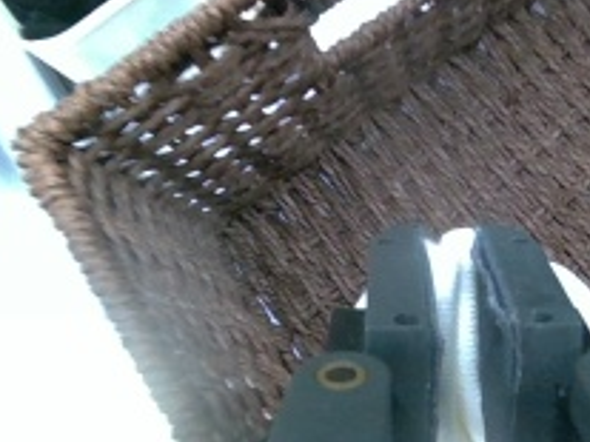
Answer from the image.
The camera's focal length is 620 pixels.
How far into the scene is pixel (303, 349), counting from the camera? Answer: 26.3cm
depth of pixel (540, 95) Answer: 26.8cm
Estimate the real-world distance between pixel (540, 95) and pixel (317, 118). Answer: 10.4cm
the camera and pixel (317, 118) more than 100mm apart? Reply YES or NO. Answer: YES
